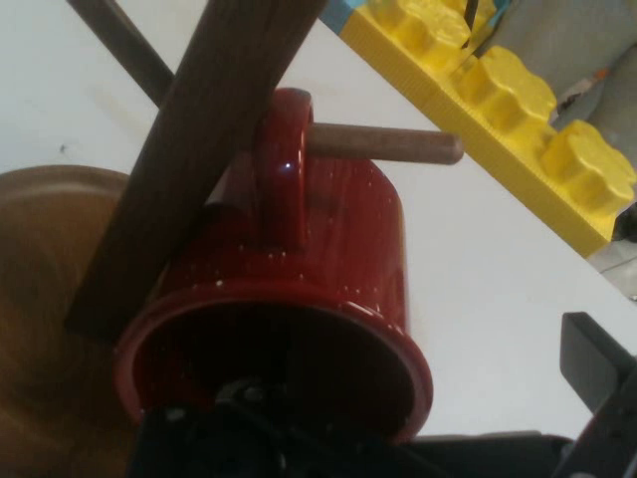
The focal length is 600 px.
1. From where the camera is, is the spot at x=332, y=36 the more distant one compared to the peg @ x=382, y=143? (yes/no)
Yes.
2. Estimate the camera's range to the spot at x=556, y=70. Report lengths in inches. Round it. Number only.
35
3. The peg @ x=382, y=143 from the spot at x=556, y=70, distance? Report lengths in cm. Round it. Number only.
81
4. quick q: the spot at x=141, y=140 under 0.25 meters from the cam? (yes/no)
No.
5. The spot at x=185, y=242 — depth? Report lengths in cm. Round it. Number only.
18
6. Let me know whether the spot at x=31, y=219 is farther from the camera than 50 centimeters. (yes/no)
No.
